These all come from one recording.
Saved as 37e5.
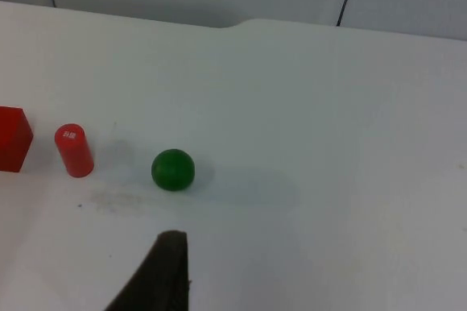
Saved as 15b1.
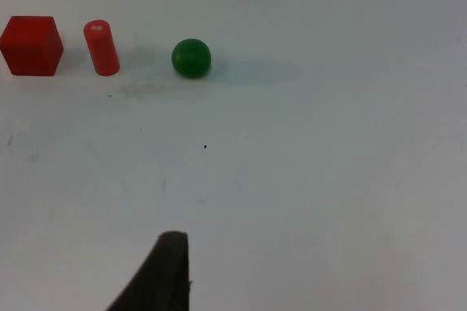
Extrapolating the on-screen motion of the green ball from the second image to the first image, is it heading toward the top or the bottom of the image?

the bottom

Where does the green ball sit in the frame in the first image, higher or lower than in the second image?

lower

